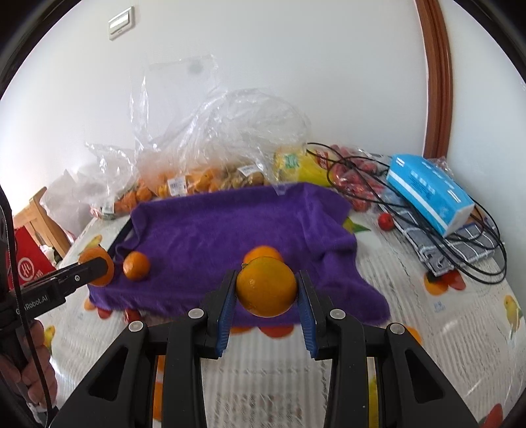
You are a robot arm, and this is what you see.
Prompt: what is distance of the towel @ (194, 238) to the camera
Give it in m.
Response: Depth: 0.300m.

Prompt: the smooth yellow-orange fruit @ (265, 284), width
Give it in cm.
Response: roughly 3.3cm

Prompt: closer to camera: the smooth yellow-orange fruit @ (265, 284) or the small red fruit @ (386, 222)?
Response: Closer: the smooth yellow-orange fruit

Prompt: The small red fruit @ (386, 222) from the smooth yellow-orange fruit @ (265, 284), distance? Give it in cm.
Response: About 24.4cm, straight-line.

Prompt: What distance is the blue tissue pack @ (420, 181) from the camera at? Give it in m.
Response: The depth is 0.242m.

